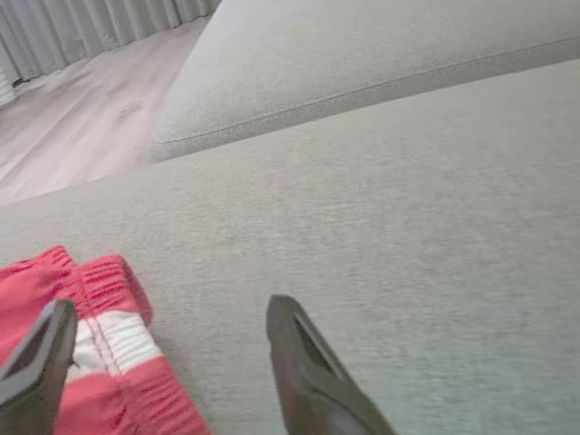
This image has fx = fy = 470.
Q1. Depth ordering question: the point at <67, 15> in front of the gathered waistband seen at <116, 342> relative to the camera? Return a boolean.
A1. False

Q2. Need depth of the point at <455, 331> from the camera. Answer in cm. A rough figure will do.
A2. Estimated at 18 centimeters.

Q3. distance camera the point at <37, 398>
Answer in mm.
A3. Close to 71 millimeters.

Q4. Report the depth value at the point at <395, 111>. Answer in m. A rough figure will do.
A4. That's 0.36 meters.

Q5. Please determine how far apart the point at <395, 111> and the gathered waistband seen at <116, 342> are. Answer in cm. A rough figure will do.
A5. ~27 centimeters

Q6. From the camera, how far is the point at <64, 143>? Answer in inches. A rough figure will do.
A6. That's 73 inches.

